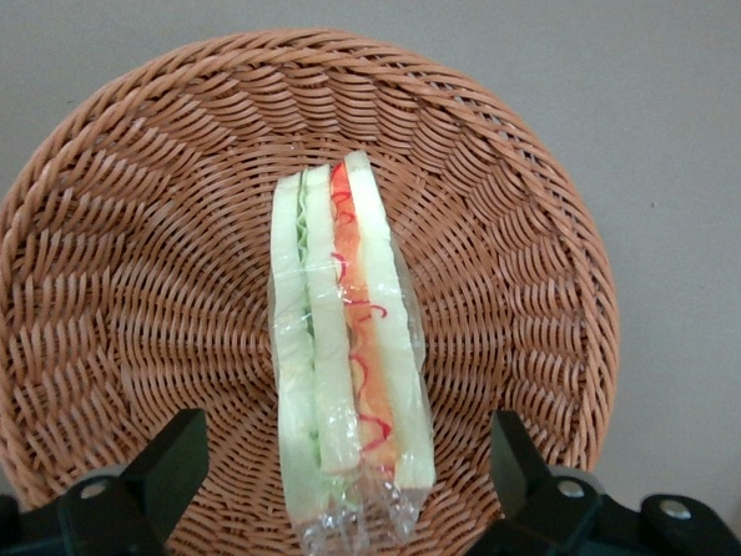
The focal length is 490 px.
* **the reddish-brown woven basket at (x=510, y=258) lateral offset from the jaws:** right: 0.08m
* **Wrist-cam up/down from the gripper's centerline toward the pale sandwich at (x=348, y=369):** up
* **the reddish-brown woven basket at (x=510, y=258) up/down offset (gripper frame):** up: 0.04m
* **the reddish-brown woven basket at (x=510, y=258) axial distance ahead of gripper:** 0.09m
